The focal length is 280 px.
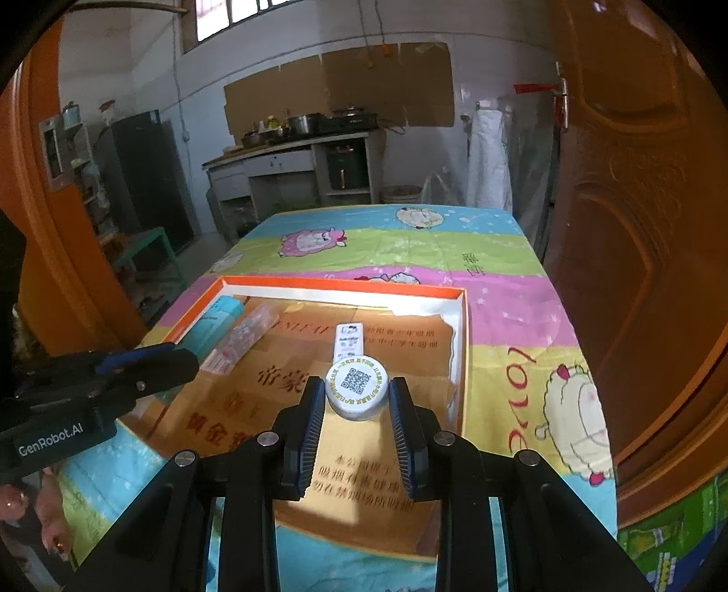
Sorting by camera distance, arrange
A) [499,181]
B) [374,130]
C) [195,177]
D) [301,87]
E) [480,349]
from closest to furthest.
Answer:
1. [480,349]
2. [499,181]
3. [374,130]
4. [301,87]
5. [195,177]

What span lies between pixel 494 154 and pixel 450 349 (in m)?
1.216

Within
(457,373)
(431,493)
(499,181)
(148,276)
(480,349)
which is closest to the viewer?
(431,493)

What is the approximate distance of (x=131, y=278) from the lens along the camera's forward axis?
1.580m

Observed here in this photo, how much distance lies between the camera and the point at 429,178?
1160mm

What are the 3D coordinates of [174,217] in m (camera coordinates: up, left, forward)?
(0.919, 1.798, 2.203)

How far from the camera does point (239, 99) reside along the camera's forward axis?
1666mm

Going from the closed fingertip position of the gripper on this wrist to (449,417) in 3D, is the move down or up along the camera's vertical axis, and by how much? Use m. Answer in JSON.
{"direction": "down", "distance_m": 0.040}

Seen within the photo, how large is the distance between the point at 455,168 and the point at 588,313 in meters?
1.545

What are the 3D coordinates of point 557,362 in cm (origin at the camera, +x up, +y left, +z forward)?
(-4.7, -18.5, 21.2)

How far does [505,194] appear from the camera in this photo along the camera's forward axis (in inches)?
44.64

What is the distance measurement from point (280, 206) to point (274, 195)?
10.0 centimetres

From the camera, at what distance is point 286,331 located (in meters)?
0.285

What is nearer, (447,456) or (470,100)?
(447,456)

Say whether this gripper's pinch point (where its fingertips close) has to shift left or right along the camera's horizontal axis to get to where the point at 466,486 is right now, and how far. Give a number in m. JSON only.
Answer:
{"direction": "right", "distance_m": 0.026}

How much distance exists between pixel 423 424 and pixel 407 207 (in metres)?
0.514

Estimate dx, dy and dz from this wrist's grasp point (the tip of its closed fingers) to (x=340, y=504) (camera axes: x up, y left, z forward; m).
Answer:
(-0.088, 0.013, 0.023)

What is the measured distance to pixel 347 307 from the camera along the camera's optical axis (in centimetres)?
30.4

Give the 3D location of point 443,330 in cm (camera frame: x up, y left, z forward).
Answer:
(-1.7, -7.9, 25.4)

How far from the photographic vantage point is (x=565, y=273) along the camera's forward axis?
736 millimetres

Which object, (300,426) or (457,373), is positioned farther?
(457,373)

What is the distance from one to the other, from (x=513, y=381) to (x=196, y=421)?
280 mm

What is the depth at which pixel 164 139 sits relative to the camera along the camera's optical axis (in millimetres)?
1820

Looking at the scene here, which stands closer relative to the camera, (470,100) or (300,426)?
(300,426)

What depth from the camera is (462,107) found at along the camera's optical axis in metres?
1.454

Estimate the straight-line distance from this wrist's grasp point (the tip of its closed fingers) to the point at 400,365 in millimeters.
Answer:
108

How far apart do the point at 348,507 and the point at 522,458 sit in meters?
0.131
